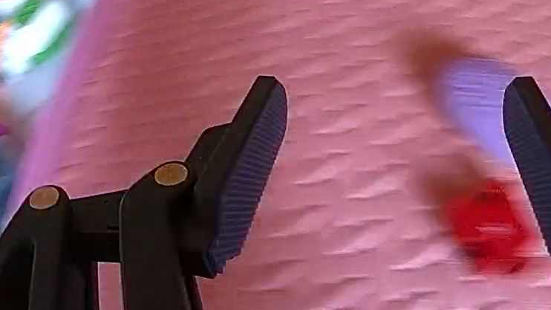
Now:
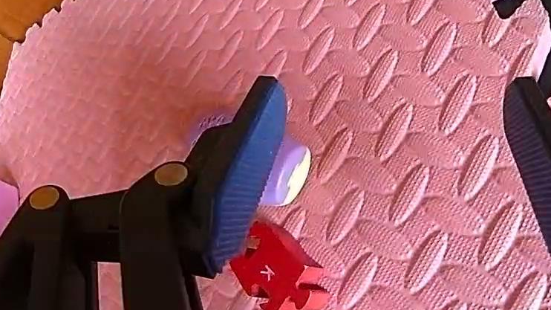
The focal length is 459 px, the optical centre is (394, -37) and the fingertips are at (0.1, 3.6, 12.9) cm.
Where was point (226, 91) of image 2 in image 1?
[426, 33]
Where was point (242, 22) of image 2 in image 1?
out of view
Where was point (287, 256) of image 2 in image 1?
[511, 218]
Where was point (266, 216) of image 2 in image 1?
[497, 174]
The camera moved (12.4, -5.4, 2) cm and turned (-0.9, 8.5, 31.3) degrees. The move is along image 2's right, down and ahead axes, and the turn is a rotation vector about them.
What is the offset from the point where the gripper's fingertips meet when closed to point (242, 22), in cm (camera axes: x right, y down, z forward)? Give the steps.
Same point in image 1: out of view, so can't triangulate
Depth by eye ≈ 28.9 cm
Right of the camera ≈ -10.0 cm
Down from the camera ≈ 3.9 cm
Offset = (right, down, depth) - fingertips = (-10.0, 3.9, 28.9) - (0.1, 3.6, 12.9) = (-10.1, 0.3, 16.0) cm
Between the fingers? no
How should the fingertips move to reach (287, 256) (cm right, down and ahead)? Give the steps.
Same point in image 1: (511, 218)
Lens distortion: too large to triangulate
Depth by eye ≈ 16.3 cm
Right of the camera ≈ -4.6 cm
Down from the camera ≈ 12.5 cm
Offset = (right, down, depth) - fingertips = (-4.6, 12.5, 16.3) - (0.1, 3.6, 12.9) = (-4.7, 8.9, 3.4) cm
Between the fingers? no
